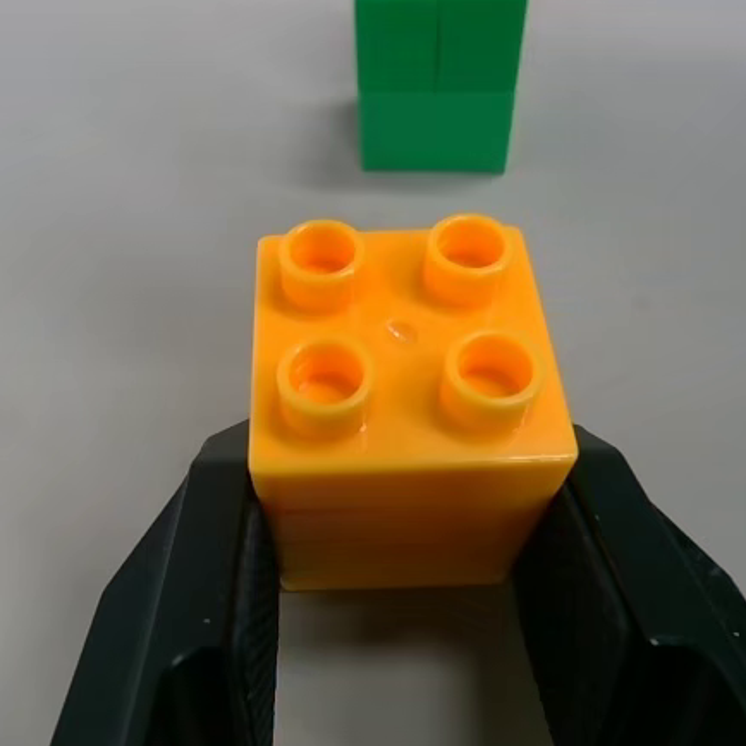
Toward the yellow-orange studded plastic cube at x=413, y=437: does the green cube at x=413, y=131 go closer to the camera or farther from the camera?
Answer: closer
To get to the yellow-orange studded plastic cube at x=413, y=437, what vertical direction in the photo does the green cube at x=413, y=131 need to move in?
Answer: down
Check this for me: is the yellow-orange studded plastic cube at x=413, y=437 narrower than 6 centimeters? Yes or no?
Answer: Yes.
